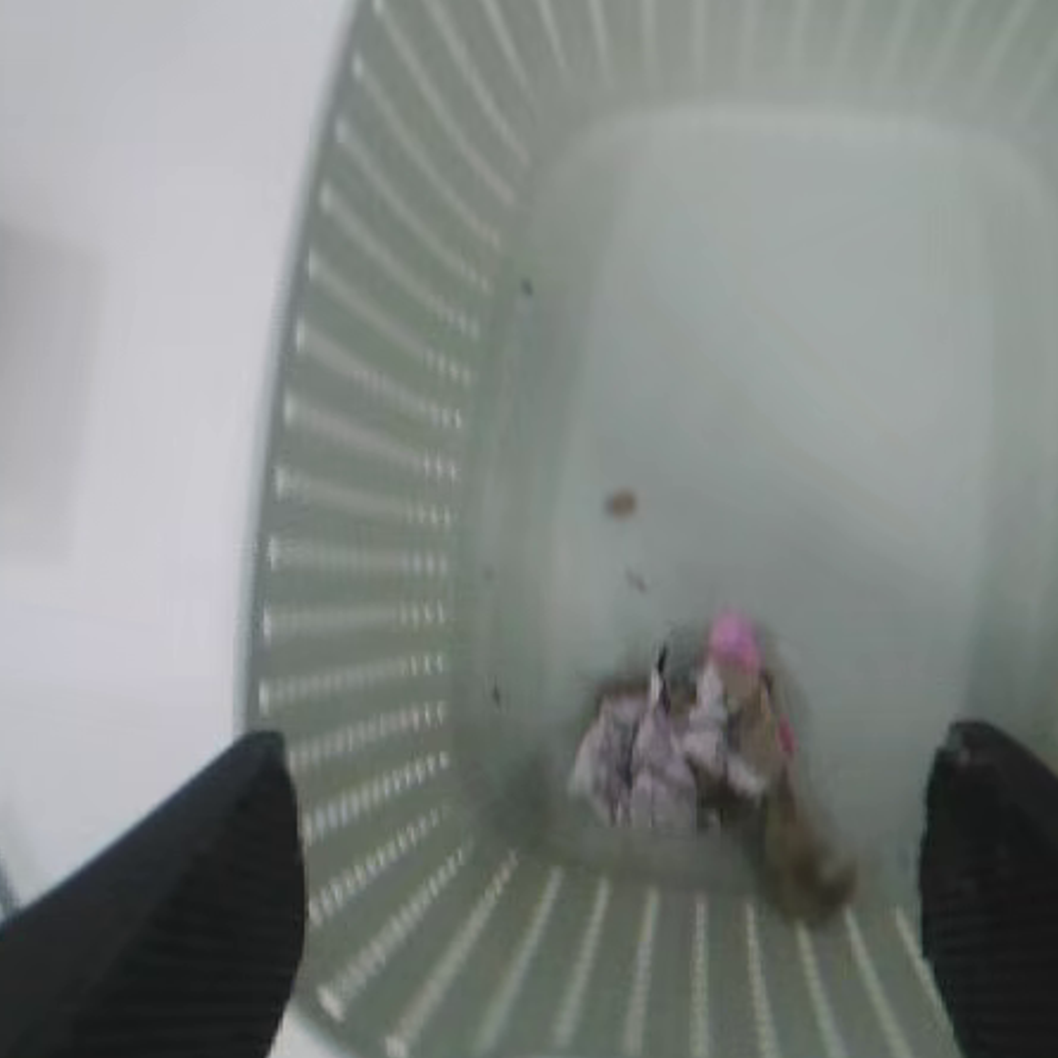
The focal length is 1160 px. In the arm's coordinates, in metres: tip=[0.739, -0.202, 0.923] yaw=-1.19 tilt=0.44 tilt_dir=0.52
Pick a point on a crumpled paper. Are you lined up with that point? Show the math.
Crumpled paper: pixel (685, 742)
Where the gripper would land: (636, 643)
Error right in the image ≈ 0.010 m
Error up in the image ≈ -0.019 m
Image right, in the arm's axes = (cos(yaw), sin(yaw)) = (cos(-1.19), sin(-1.19)) = (0.372, -0.928)
Image up, in the arm's axes = (-sin(yaw), cos(yaw)) = (0.928, 0.372)
Move = error right × image right + error up × image up = 0.010 × (0.372, -0.928) + (-0.019) × (0.928, 0.372) = (-0.014, -0.016) m
Goal = tip + move = (0.739, -0.202) + (-0.014, -0.016) = (0.725, -0.218) m
Distance to move = √((-0.014)² + (-0.016)²) = 0.021 m
Lined up (within 0.02 m)? 0.021 ≥ 0.02, so no
